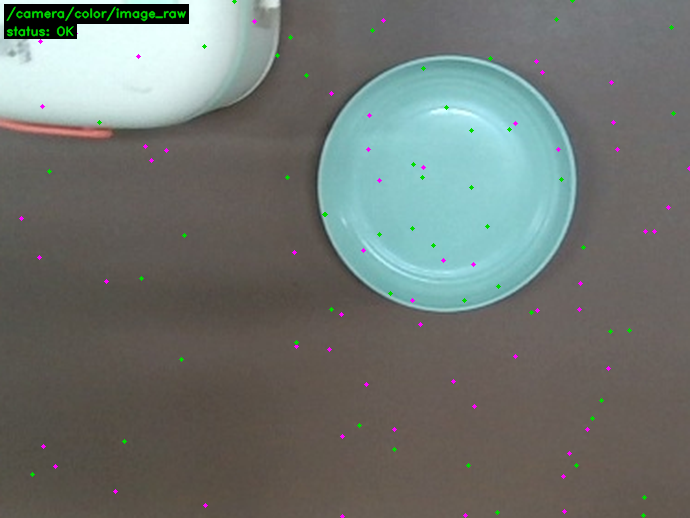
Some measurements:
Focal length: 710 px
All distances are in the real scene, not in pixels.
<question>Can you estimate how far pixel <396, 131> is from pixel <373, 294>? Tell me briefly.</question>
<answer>Approximately 5.4 inches.</answer>
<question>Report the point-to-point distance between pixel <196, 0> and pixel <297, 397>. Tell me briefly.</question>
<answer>Straight line: 14.1 inches.</answer>
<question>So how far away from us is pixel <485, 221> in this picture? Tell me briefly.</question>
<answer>Somewhere near 22.2 inches.</answer>
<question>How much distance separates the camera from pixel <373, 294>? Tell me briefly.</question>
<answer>23.4 inches.</answer>
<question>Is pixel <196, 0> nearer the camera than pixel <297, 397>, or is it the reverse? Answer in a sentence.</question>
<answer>It's pixel <196, 0>.</answer>
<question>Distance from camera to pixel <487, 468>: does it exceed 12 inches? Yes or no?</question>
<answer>Yes</answer>
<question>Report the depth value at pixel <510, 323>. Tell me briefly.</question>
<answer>About 23.1 inches from the camera.</answer>
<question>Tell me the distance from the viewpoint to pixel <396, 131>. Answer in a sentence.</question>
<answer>The camera is 21.8 inches from pixel <396, 131>.</answer>
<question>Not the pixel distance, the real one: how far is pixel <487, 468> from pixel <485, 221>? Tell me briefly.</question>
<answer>About 9.0 inches, straight-line.</answer>
